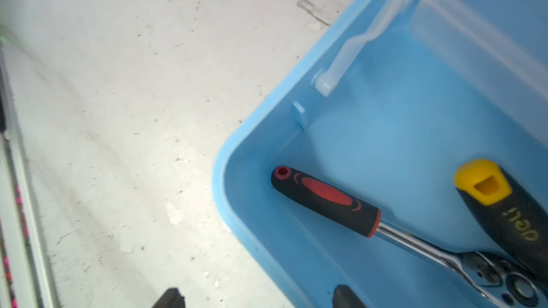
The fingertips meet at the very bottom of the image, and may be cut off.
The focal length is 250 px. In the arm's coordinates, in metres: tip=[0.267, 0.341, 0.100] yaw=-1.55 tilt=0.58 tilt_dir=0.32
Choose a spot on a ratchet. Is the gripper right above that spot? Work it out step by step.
Ratchet: pixel (501, 283)
Where the gripper would land: (279, 247)
Gap right in the picture ~ 0.125 m
Gap up in the picture ~ -0.009 m
Picture right, in the arm's axes = (cos(yaw), sin(yaw)) = (cos(-1.55), sin(-1.55)) = (0.021, -1.000)
Picture up, in the arm's axes = (-sin(yaw), cos(yaw)) = (1.000, 0.021)
Move = gap right * picture right + gap up * picture up = 0.125 * (0.021, -1.000) + (-0.009) * (1.000, 0.021) = (-0.006, -0.125) m
Goal = tip + move = (0.267, 0.341) + (-0.006, -0.125) = (0.261, 0.216) m
Distance to move = sqrt((-0.006)**2 + (-0.125)**2) = 0.125 m
Lined up (within 0.02 m)? 0.125 >= 0.02, so no
